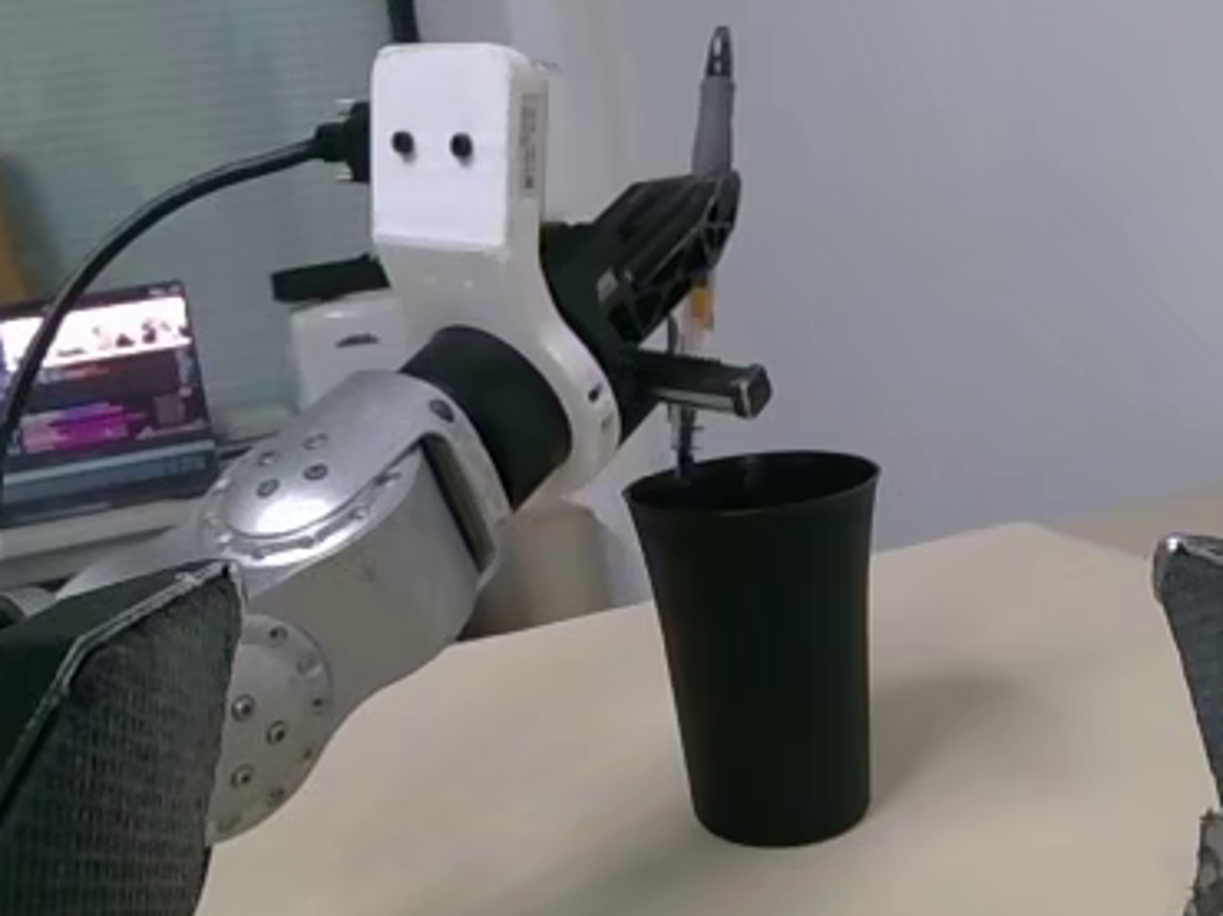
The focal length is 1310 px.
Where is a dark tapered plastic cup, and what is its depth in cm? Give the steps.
Pixel: (765, 752)
Edges: (666, 649), (867, 649)
Size in the image = 867 − 666 = 201 px
Actual size ≈ 6.6 cm
Distance from the camera = focal length × actual size ÷ size in the image = 1310 × 6.6 ÷ 201 = 43.0 cm
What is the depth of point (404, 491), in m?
0.294
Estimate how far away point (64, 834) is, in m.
0.069
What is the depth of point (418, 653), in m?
0.309
